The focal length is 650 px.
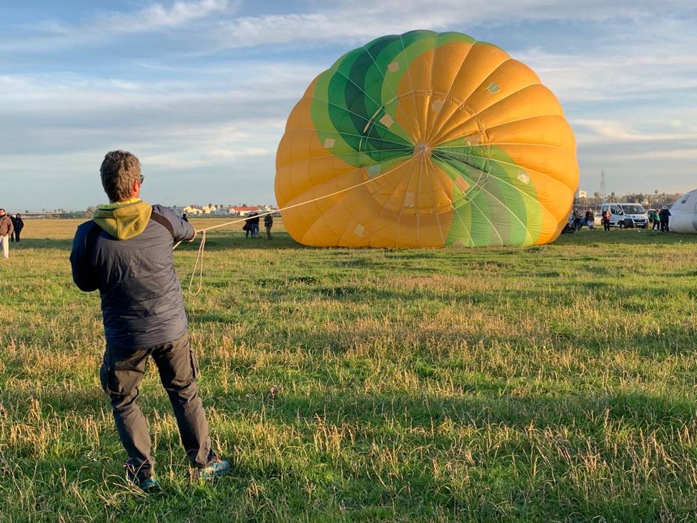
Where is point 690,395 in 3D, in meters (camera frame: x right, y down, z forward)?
(2.49, 0.97, 4.72)

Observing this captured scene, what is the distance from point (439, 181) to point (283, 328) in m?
10.2

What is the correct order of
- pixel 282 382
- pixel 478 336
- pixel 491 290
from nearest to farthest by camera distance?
pixel 282 382 < pixel 478 336 < pixel 491 290

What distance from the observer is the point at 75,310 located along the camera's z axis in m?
9.38

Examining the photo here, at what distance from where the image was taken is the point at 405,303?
9477 mm

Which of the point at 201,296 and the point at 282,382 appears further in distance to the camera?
the point at 201,296

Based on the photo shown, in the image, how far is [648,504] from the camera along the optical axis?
3189mm

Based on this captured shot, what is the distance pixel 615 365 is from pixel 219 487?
3.79 meters

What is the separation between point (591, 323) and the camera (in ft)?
24.8

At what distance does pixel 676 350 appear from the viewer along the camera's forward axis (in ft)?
20.6

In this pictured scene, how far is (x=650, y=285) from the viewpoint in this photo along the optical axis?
1070 cm

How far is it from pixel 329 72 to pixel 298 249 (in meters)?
5.52

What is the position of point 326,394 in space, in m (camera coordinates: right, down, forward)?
(-0.17, 1.03, 5.01)

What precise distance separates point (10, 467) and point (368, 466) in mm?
2082

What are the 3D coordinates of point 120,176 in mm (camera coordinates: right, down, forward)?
(-1201, -448, 3414)

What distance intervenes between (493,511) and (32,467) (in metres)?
2.64

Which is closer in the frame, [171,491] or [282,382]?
[171,491]

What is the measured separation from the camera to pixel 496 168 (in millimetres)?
17422

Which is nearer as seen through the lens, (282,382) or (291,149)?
(282,382)

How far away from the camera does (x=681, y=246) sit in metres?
20.3

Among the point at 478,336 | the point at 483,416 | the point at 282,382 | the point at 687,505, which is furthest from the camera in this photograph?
the point at 478,336

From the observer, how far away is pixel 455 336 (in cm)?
694

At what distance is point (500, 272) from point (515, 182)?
5.10 meters
